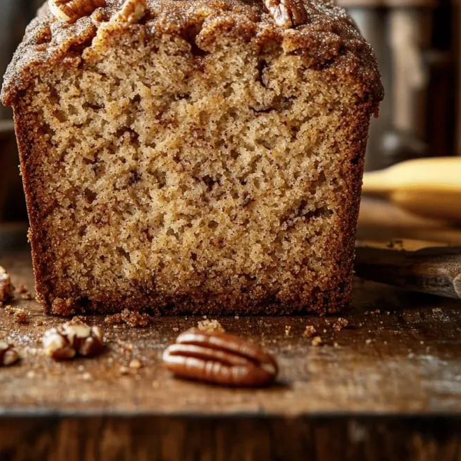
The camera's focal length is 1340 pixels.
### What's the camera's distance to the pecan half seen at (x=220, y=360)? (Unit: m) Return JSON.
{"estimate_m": 0.351}

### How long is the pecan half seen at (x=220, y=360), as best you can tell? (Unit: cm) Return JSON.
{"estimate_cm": 3.0}

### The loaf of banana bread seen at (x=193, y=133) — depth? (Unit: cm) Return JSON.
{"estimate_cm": 39.8}

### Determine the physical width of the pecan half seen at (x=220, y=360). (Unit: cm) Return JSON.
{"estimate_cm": 1.3}

